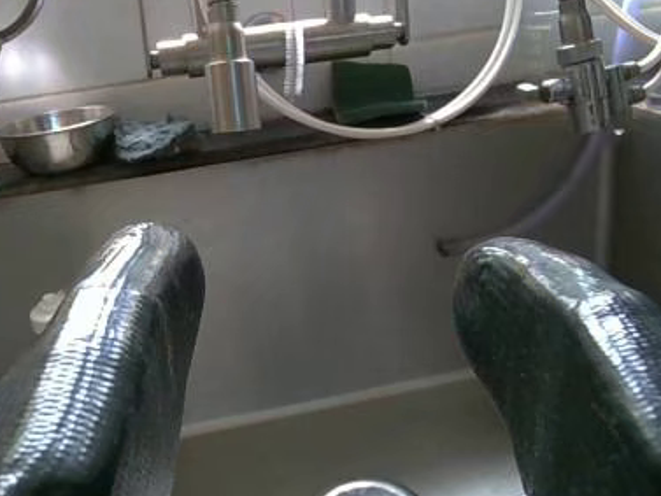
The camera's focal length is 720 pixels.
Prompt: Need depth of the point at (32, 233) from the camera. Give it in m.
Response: 0.483 m

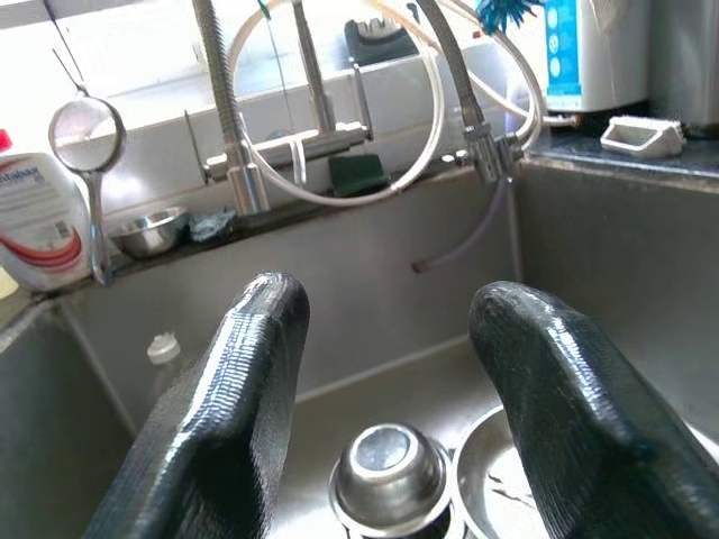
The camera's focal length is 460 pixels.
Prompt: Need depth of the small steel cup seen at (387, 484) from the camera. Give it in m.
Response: 0.400 m

